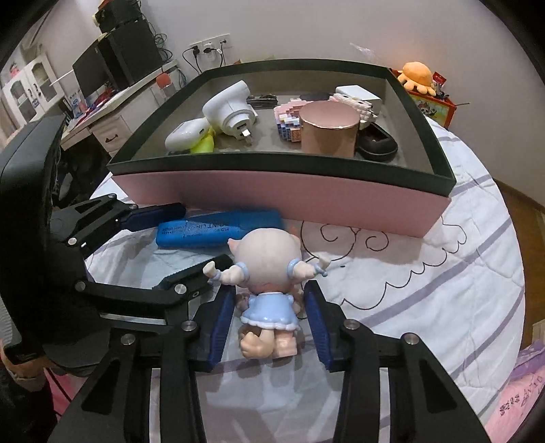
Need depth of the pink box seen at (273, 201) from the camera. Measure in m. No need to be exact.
approximately 0.14 metres
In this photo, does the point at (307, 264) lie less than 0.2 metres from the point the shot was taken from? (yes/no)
yes
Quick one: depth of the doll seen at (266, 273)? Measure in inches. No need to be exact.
approximately 4 inches
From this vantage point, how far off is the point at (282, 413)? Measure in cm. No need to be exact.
approximately 9 centimetres
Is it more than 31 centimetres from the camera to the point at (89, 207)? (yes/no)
no
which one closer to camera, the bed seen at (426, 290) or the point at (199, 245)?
the bed seen at (426, 290)
